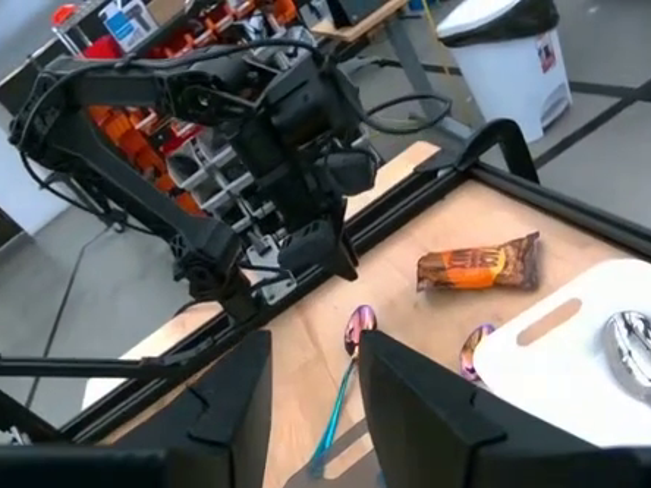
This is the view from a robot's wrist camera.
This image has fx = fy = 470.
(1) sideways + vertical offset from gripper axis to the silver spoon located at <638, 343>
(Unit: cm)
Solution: Go 25.9 cm right and 11.6 cm down.
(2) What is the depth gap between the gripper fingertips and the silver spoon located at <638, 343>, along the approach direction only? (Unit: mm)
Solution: 204 mm forward.
